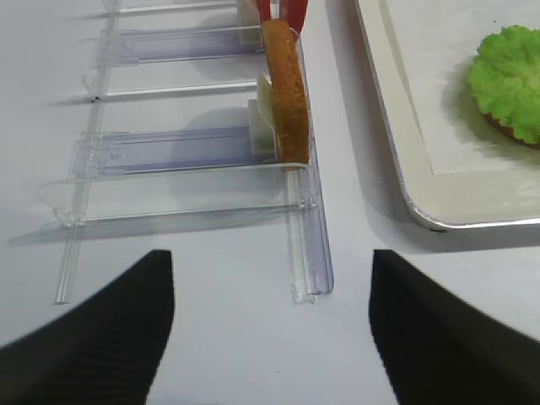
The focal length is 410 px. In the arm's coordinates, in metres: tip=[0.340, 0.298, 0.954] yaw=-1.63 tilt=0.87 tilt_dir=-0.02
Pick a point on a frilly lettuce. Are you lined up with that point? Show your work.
Frilly lettuce: at (510, 72)
Going straight down, the gripper lands at: (284, 348)
Offset right in the image ≈ 0.170 m
Offset up in the image ≈ 0.181 m
Image right, in the arm's axes = (cos(yaw), sin(yaw)) = (cos(-1.63), sin(-1.63)) = (-0.059, -0.998)
Image up, in the arm's axes = (-sin(yaw), cos(yaw)) = (0.998, -0.059)
Move = offset right × image right + offset up × image up = 0.170 × (-0.059, -0.998) + 0.181 × (0.998, -0.059) = (0.171, -0.180) m
Target = tip + move = (0.340, 0.298) + (0.171, -0.180) = (0.511, 0.118) m
Distance to move = √(0.171² + (-0.180)²) = 0.248 m
Lined up (within 0.02 m)? 0.248 ≥ 0.02, so no
